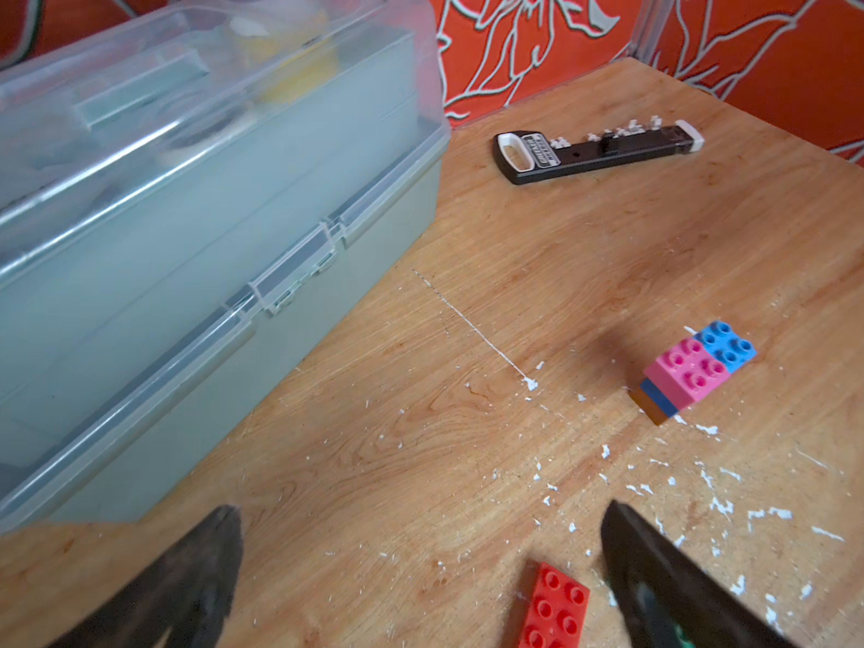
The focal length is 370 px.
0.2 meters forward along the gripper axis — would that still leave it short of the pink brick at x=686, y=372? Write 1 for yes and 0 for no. 0
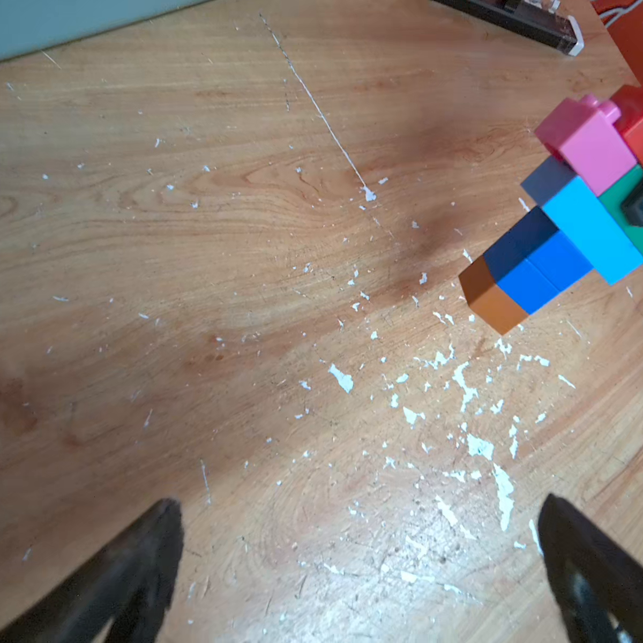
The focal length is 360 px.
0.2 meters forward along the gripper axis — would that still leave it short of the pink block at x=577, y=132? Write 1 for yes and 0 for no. 0
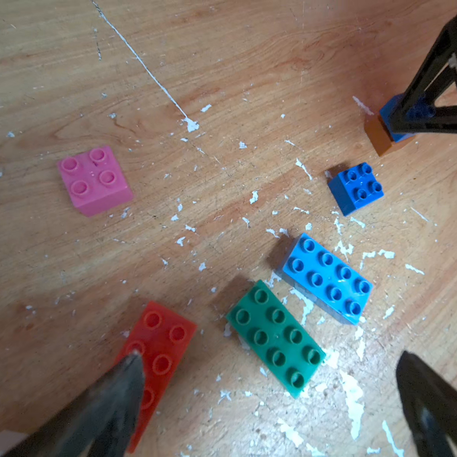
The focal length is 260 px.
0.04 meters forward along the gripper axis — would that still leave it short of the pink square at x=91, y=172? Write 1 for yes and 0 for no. 1
